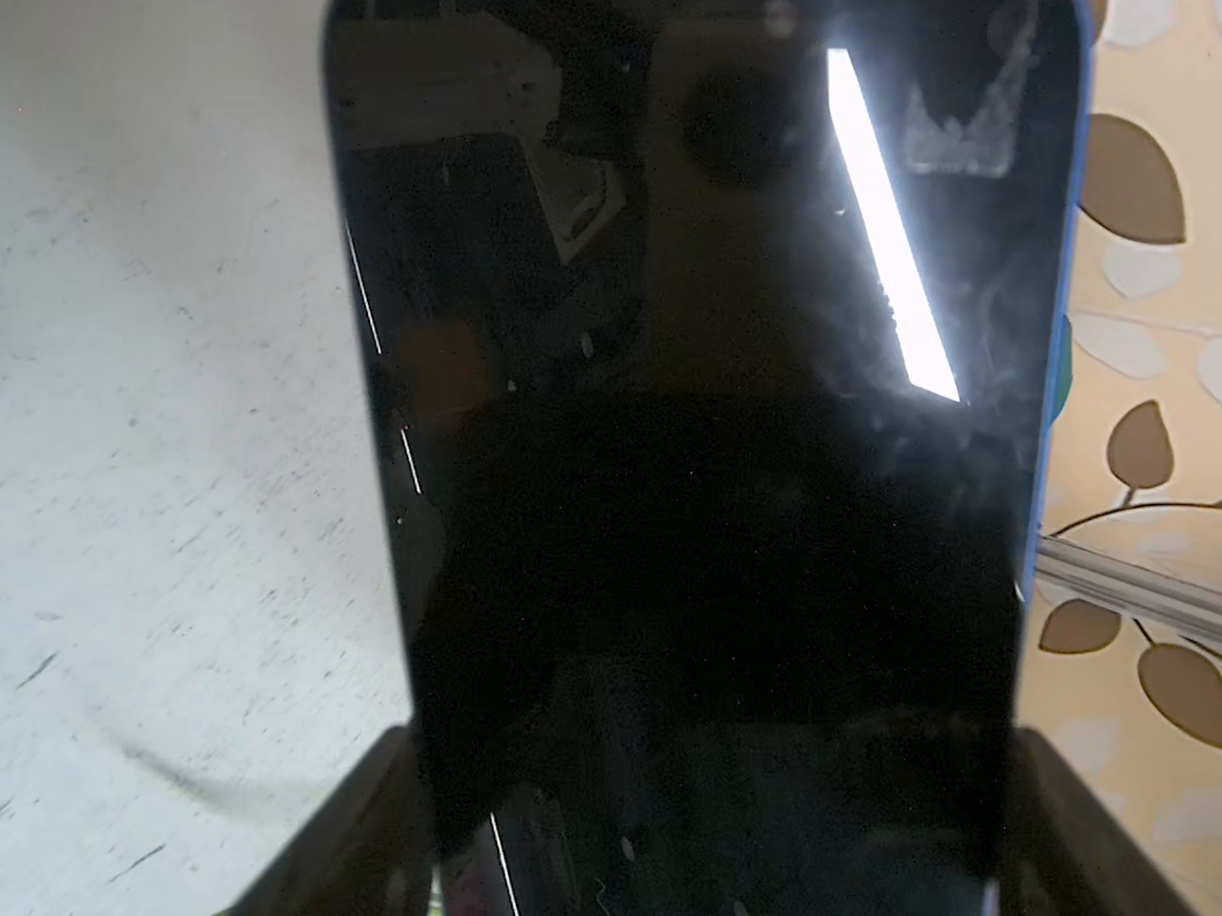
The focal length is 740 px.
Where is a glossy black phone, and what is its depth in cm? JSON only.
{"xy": [707, 157], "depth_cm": 7.5}
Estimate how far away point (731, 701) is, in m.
0.089
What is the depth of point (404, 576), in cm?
8.8
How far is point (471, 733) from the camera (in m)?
0.092
